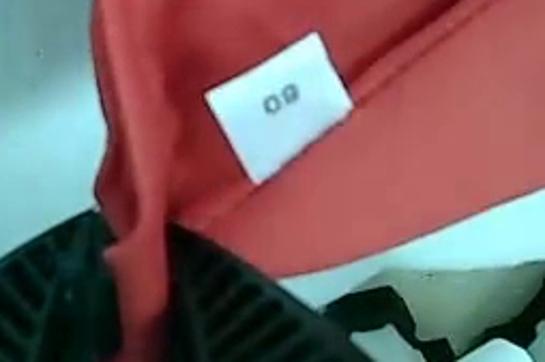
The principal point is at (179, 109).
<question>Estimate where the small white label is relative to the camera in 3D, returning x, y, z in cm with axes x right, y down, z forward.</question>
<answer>[1.5, 0.0, 15.2]</answer>
